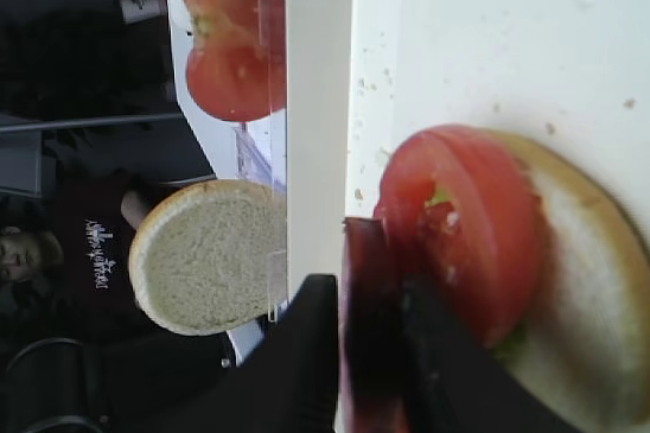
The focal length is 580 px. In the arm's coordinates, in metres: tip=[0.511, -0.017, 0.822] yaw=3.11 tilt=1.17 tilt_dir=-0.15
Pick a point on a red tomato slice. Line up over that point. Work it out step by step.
Red tomato slice: at (475, 225)
Going straight down, the gripper lands at: (554, 279)
Gap right in the picture ≈ 0.003 m
Gap up in the picture ≈ 0.019 m
Picture right, in the arm's axes = (cos(yaw), sin(yaw)) = (cos(3.11), sin(3.11)) = (-1.000, 0.032)
Picture up, in the arm's axes = (-sin(yaw), cos(yaw)) = (-0.032, -1.000)
Move = gap right · picture right + gap up · picture up = 0.003 · (-1.000, 0.032) + 0.019 · (-0.032, -1.000) = (-0.004, -0.019) m
New position = tip + move = (0.511, -0.017) + (-0.004, -0.019) = (0.507, -0.036) m
Length of the move = √((-0.004)² + (-0.019)²) = 0.019 m
Lined up before moving (within 0.02 m)? 0.019 < 0.02, so yes
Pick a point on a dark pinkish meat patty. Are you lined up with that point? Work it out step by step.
Dark pinkish meat patty: at (370, 368)
Going straight down, the gripper lands at: (554, 279)
Gap right in the picture ≈ 0.013 m (measured parallel to the ground, though from here the point appears left of the landing spot)
Gap up in the picture ≈ -0.001 m
Picture right, in the arm's axes = (cos(yaw), sin(yaw)) = (cos(3.11), sin(3.11)) = (-1.000, 0.032)
Picture up, in the arm's axes = (-sin(yaw), cos(yaw)) = (-0.032, -1.000)
Move = gap right · picture right + gap up · picture up = 0.013 · (-1.000, 0.032) + (-0.001) · (-0.032, -1.000) = (-0.013, 0.001) m
New position = tip + move = (0.511, -0.017) + (-0.013, 0.001) = (0.498, -0.016) m
Length of the move = √((-0.013)² + 0.001²) = 0.013 m
Lined up (within 0.02 m)? 0.013 < 0.02, so yes
